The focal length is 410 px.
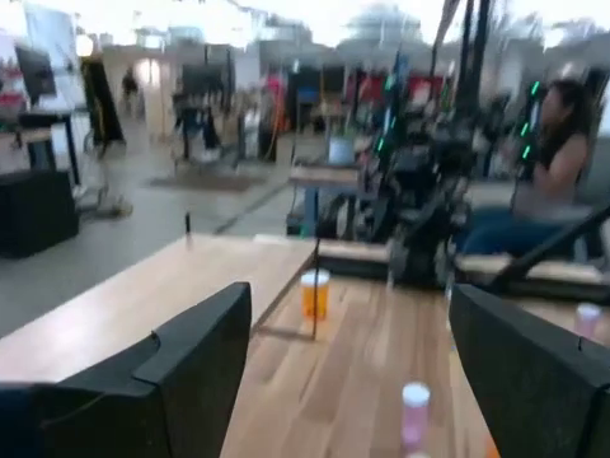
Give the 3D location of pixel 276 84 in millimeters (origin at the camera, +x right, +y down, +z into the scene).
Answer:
(-297, -1519, 4364)

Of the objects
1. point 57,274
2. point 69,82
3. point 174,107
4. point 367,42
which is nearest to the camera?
point 57,274

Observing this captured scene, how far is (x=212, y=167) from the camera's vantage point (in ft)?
15.954

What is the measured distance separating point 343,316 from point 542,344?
610mm

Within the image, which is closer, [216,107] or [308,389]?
[308,389]

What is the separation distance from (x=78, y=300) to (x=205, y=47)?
4423 mm

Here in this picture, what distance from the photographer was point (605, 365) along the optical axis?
0.206 feet

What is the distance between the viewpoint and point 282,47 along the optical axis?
426.4cm

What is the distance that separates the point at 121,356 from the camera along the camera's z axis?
67 mm

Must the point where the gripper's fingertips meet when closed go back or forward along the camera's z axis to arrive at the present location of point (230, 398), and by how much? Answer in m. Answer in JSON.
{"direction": "back", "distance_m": 0.020}

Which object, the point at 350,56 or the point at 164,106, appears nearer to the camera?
the point at 350,56

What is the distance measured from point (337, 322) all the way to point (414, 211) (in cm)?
21.5

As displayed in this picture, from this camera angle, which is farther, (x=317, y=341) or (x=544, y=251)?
(x=544, y=251)

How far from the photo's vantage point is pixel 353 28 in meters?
3.862

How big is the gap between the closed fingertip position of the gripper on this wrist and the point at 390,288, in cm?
67.8

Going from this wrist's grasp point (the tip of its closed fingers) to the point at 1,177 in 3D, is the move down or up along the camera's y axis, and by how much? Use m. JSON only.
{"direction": "up", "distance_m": 0.360}

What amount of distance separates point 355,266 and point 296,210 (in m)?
1.474

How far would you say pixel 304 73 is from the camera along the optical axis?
429.4 centimetres

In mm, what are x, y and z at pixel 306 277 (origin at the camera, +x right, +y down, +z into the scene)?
(4, 79, 662)

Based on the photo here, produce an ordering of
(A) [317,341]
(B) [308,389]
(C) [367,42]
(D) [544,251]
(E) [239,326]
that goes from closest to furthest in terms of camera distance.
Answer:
1. (E) [239,326]
2. (B) [308,389]
3. (A) [317,341]
4. (D) [544,251]
5. (C) [367,42]

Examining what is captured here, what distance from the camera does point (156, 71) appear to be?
438.3cm

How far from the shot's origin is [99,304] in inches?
16.24

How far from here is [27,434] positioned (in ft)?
0.116

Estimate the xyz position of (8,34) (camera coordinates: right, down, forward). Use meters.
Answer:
(-2.309, -1.510, 3.287)

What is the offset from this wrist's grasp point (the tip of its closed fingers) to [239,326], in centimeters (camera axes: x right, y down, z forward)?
(-2.9, 0.2, -1.6)

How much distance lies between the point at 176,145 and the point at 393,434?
4.591m

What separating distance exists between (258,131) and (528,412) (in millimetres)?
4642
